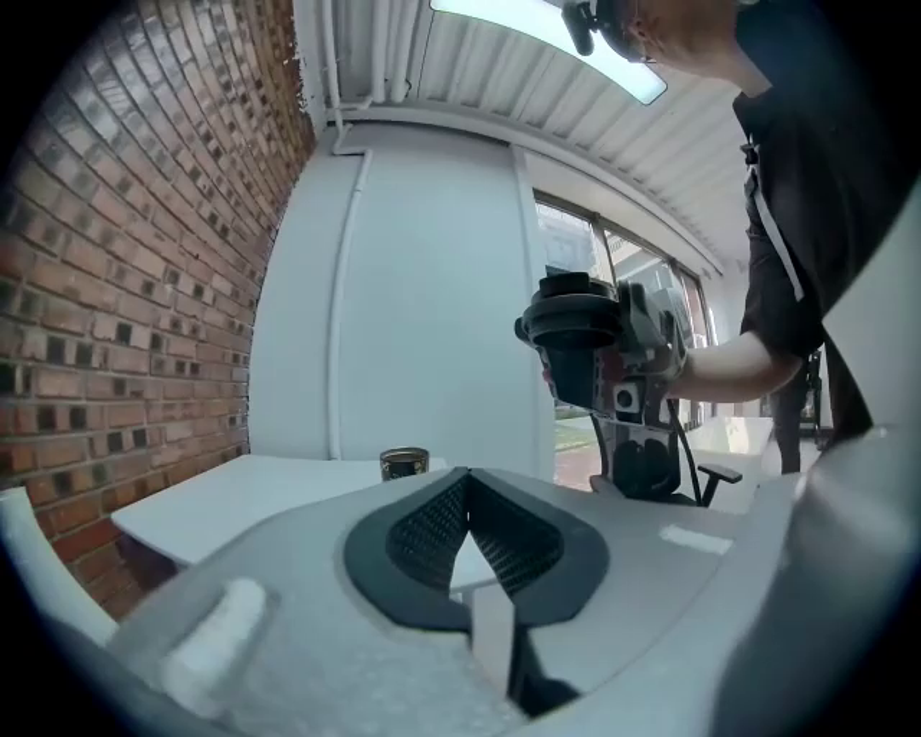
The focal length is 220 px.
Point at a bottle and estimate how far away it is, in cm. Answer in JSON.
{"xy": [405, 462], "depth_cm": 31.0}
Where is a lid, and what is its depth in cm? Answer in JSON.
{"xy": [574, 311], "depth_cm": 14.4}
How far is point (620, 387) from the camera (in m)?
0.186
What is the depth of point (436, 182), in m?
0.987
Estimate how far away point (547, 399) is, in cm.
100.3
